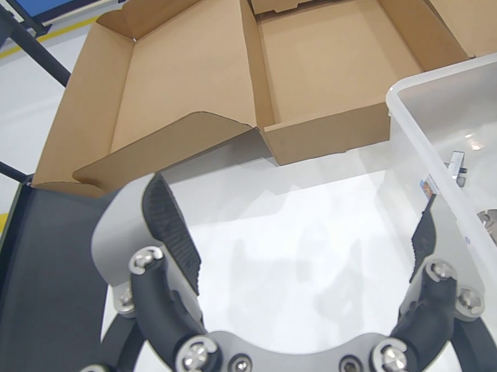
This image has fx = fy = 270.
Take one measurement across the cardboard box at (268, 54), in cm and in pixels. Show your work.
Physical size ≈ 45.4 cm
Opposite edges: (67, 88), (443, 25)
Size in pixels = √((443 − 67)² + (88 − 25)²) = 381 px
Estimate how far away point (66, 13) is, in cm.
110.2
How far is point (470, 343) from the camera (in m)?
0.076
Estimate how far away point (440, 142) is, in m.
0.278
